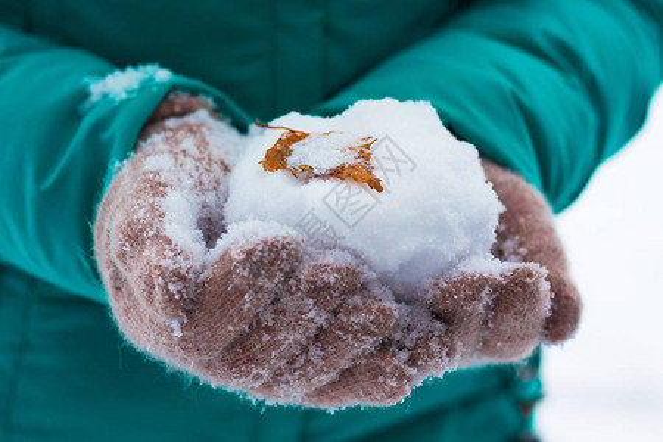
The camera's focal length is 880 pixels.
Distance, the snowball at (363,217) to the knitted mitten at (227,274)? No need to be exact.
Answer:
6 centimetres.
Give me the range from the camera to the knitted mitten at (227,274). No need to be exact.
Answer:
31 centimetres.
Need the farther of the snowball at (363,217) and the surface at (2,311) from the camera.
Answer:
The surface at (2,311).
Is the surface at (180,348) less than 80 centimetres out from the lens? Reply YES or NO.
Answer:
YES.
